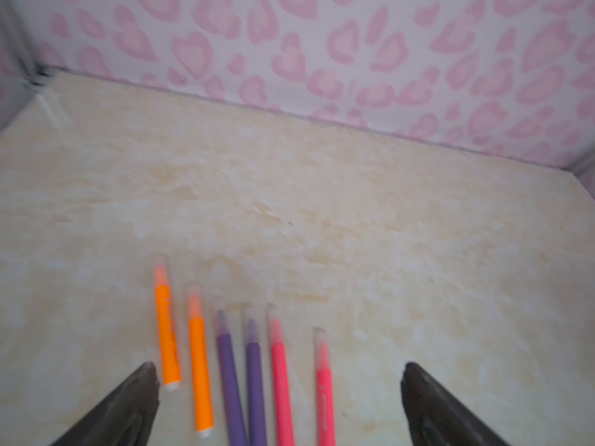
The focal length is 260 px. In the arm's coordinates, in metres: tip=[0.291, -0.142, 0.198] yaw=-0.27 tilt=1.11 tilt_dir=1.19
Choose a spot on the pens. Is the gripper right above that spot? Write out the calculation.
Pens: at (230, 383)
Where the gripper would land: (238, 407)
Offset right in the image ≈ -0.009 m
Offset up in the image ≈ 0.018 m
Image right, in the arm's axes = (cos(yaw), sin(yaw)) = (cos(-0.27), sin(-0.27)) = (0.964, -0.267)
Image up, in the arm's axes = (-sin(yaw), cos(yaw)) = (0.267, 0.964)
Move = offset right · image right + offset up · image up = -0.009 · (0.964, -0.267) + 0.018 · (0.267, 0.964) = (-0.004, 0.020) m
Goal = tip + move = (0.291, -0.142) + (-0.004, 0.020) = (0.287, -0.122) m
Distance to move = √((-0.004)² + 0.020²) = 0.02040 m
Lined up (within 0.02 m)? 0.02040 ≥ 0.02, so no
